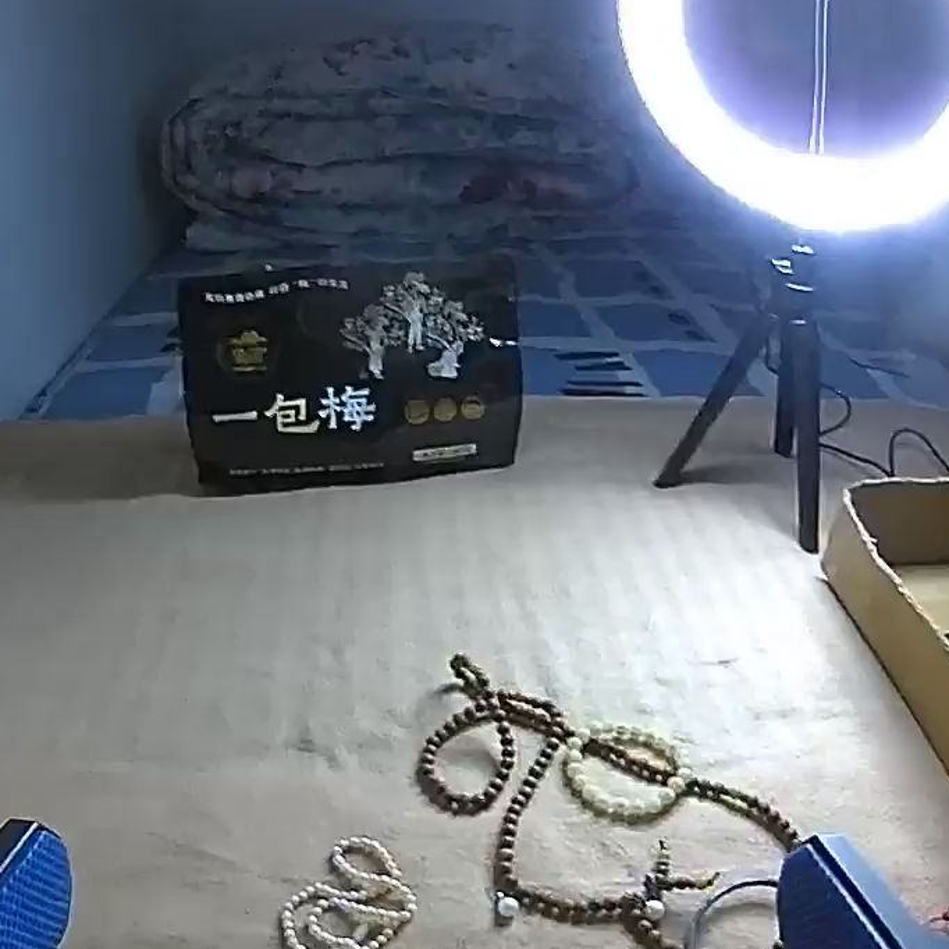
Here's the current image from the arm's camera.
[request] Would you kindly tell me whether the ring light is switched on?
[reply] Yes, the ring light is switched on.
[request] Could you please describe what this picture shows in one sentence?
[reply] A bed-like surface with a beige cover holds several strings of beads, a black printed package, a lit ring light on a stand and an open box, with folded bedding at the back and blue gripper fingers at the bottom edges.
[request] Measured side to side, is the black snack bag at (351, 375) larger than 30 cm?
[reply] no
[request] Which object has the greater depth, the tripod at (817, 34) or the black snack bag at (351, 375)?
[reply] the black snack bag
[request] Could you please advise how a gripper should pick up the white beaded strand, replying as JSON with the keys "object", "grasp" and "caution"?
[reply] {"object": "white beaded strand", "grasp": "pinch several strands together gently and lift slowly", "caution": "avoid pulling hard, as the string could snap"}
[request] Could you estimate how far the folded quilt at (400, 131) is from the camera?
[reply] ~112.1 cm
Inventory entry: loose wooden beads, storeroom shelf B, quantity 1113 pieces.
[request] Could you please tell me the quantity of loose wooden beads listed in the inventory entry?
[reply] 1113 pieces
